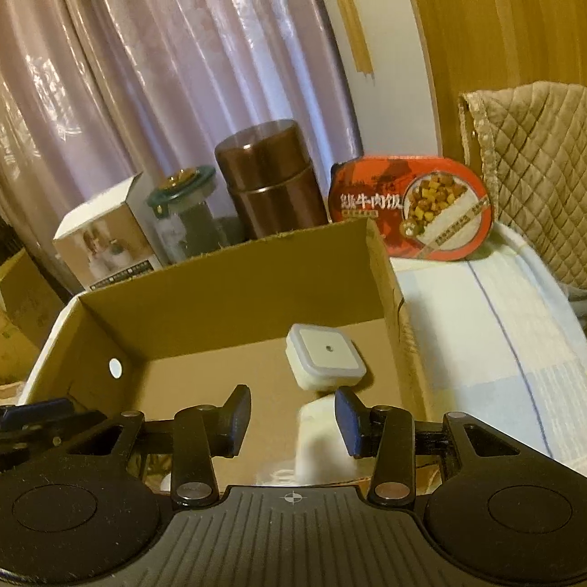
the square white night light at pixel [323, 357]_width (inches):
2.7
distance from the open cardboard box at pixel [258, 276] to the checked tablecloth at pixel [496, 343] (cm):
24.3
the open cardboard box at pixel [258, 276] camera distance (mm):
314
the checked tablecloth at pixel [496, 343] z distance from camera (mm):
290
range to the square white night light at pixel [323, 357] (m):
0.289
